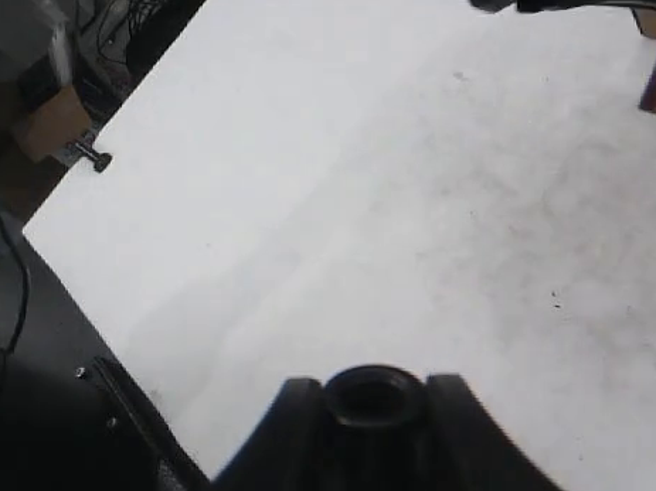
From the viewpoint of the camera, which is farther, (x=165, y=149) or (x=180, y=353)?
(x=165, y=149)

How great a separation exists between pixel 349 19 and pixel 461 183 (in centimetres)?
24.4

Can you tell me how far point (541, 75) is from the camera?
0.45m

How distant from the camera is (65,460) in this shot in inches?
19.86

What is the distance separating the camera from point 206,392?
1.597 ft

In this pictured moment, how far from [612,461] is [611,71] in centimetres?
23.7

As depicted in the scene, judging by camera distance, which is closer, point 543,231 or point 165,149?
point 543,231

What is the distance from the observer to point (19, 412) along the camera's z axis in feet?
1.53

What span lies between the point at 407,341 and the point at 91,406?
254 mm

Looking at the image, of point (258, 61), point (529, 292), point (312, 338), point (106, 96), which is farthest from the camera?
point (106, 96)

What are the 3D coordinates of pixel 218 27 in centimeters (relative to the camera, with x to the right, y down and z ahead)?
(-11.6, -23.3, 74.9)

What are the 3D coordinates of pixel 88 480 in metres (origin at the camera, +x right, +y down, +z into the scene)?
(-0.167, 0.165, 0.503)

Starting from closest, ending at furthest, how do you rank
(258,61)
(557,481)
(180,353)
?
(557,481), (180,353), (258,61)

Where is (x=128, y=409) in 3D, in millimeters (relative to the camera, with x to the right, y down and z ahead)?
(-143, 118, 513)

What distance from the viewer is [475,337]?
383 millimetres

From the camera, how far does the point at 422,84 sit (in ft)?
1.69

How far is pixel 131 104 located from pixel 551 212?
0.53 m

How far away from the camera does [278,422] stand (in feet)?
0.33

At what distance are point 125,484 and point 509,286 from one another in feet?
0.96

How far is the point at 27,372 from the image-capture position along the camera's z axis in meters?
0.49

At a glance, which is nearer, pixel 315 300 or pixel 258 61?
pixel 315 300

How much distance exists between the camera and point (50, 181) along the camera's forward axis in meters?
2.14

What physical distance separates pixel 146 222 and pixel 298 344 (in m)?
0.25
